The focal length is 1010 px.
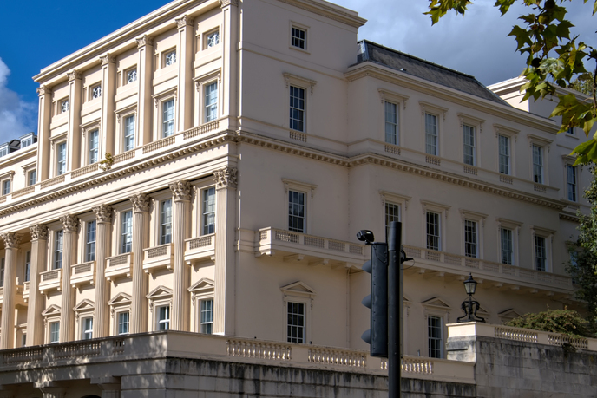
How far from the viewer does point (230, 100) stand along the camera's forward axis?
4539 centimetres

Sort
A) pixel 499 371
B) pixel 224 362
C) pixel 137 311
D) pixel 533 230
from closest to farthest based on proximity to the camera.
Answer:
pixel 224 362 < pixel 499 371 < pixel 137 311 < pixel 533 230

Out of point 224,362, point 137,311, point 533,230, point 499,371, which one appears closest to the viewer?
point 224,362

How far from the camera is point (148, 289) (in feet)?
157

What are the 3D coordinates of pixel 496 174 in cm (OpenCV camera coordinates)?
(1014, -119, 5508)

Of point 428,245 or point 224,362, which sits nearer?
point 224,362

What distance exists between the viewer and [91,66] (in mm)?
54250

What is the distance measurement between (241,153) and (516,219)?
17745 millimetres

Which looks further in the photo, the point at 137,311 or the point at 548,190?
the point at 548,190

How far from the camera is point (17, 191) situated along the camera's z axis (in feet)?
187

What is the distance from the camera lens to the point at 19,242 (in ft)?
187

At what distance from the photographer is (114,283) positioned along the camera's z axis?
5015 cm

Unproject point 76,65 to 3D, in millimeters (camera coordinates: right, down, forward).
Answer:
(-12101, -7344, 54970)

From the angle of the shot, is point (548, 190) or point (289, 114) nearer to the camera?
point (289, 114)

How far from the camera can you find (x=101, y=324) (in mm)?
49817

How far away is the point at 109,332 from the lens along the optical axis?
49025mm

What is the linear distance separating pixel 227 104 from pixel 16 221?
18.0m

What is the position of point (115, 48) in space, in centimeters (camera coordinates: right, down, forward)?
(-947, -781, 5248)

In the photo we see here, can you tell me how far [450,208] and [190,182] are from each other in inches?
538

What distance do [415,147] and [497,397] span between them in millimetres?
15597

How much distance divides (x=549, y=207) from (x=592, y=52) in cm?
5043

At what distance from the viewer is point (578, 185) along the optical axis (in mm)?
61048

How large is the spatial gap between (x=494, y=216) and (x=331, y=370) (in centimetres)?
2198
